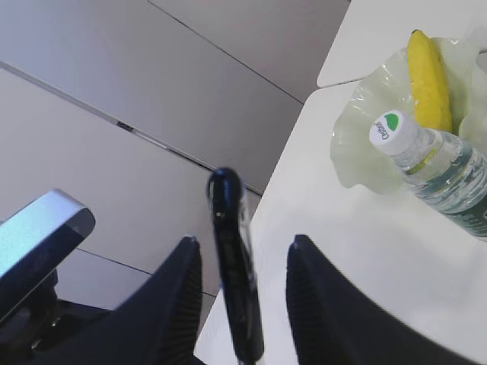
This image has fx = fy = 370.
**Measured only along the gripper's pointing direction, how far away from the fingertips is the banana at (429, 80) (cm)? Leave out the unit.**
35.9

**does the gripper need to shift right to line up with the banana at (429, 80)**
yes

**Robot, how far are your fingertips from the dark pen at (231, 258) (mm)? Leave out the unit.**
25

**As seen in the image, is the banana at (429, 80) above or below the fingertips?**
above

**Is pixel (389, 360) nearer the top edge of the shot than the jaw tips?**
no

